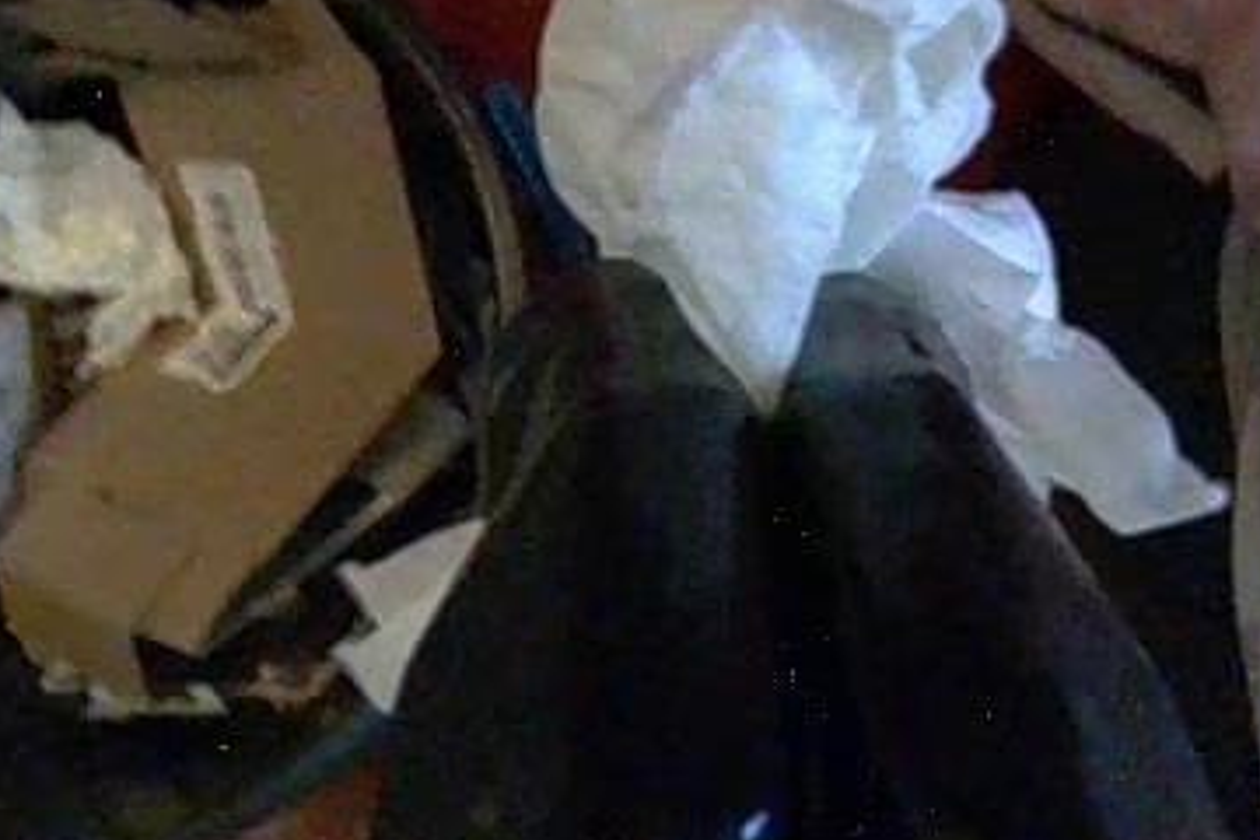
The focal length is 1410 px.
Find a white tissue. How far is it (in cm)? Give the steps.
Pixel: (71, 222)
Edge pixels: (29, 293), (135, 158)
Span in pixels = sqrt((135 - 29)**2 + (293 - 158)**2) = 172 px
Actual span ~ 6.5 cm
Distance = focal length * actual span / span in pixels = 1410 * 6.5 / 172 = 53.3 cm
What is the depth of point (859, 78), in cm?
8.3
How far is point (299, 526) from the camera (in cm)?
46.1
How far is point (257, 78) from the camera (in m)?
0.493
